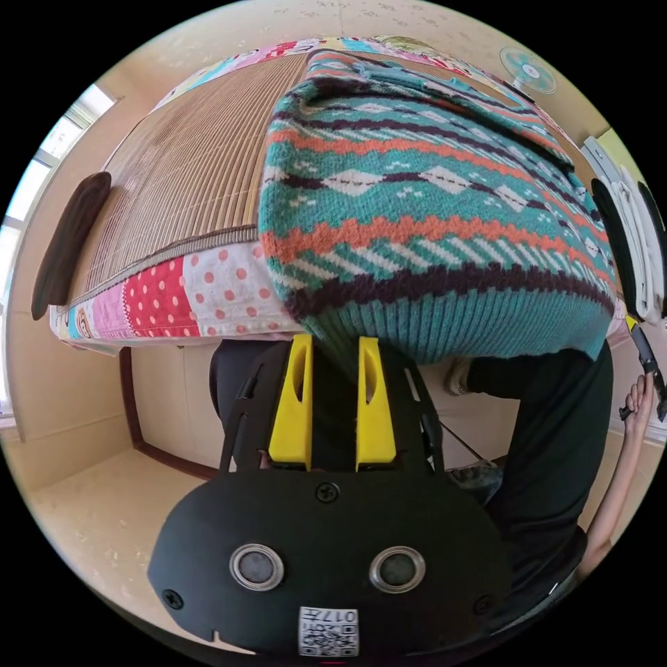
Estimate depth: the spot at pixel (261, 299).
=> around 173mm
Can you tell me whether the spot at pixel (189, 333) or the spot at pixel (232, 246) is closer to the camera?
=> the spot at pixel (232, 246)
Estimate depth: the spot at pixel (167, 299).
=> around 170mm
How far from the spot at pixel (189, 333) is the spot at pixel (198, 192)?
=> around 173mm
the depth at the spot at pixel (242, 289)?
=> around 168mm
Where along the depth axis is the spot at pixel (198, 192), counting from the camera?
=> around 161mm
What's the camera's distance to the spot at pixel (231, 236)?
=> around 153mm
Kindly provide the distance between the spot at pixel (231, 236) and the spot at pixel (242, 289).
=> around 52mm
